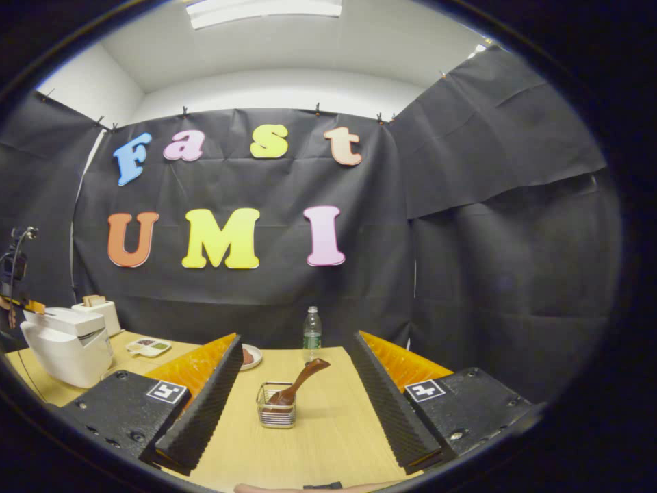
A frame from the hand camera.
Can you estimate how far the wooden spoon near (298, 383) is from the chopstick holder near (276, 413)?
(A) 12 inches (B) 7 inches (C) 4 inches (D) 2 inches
C
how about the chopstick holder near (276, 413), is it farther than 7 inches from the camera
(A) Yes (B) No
A
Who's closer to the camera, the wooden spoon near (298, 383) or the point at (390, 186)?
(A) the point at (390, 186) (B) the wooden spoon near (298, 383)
B
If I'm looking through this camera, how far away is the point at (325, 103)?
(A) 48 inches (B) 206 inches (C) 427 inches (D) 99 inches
A
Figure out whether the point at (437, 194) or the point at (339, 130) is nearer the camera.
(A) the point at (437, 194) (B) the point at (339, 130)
A
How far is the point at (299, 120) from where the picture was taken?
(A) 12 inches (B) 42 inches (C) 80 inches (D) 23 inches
B
